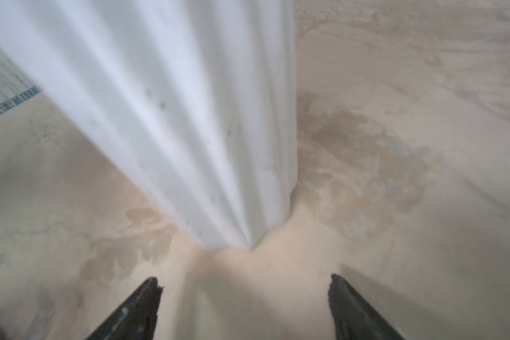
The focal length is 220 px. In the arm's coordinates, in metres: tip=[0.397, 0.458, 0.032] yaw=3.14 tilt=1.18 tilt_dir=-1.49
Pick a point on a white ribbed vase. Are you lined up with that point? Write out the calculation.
White ribbed vase: pixel (173, 96)
Where the gripper would land if it went straight down: (247, 299)
Gap right in the image ≈ 0.000 m
Gap up in the image ≈ 0.020 m
Image right, in the arm's axes = (cos(yaw), sin(yaw)) = (cos(3.14), sin(3.14)) = (-1.000, 0.002)
Image up, in the arm's axes = (-sin(yaw), cos(yaw)) = (-0.002, -1.000)
Move = gap right × image right + gap up × image up = 0.000 × (-1.000, 0.002) + 0.020 × (-0.002, -1.000) = (0.000, -0.020) m
New position = tip + move = (0.397, 0.458) + (0.000, -0.020) = (0.397, 0.438) m
Length of the move = √(0.000² + (-0.020)²) = 0.02000 m
Lined up (within 0.02 m)? 0.02000 ≥ 0.02, so no
